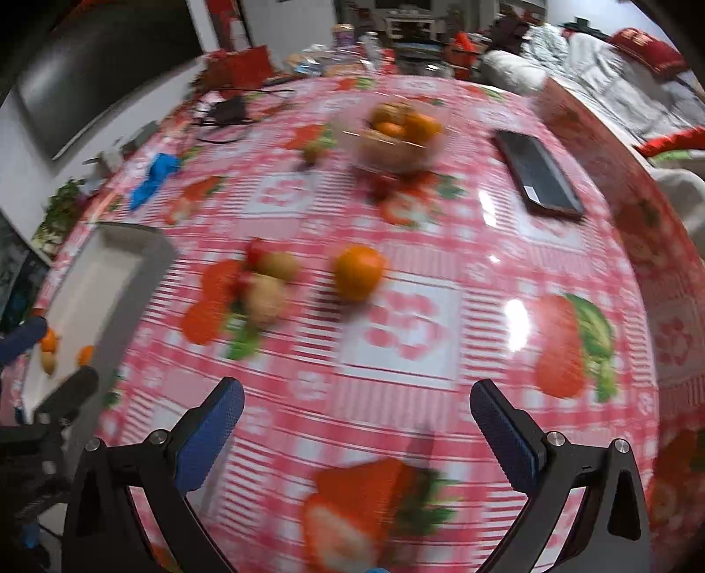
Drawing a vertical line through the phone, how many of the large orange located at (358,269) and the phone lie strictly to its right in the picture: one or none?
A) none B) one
A)

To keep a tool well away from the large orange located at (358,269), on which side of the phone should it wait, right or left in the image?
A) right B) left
A)

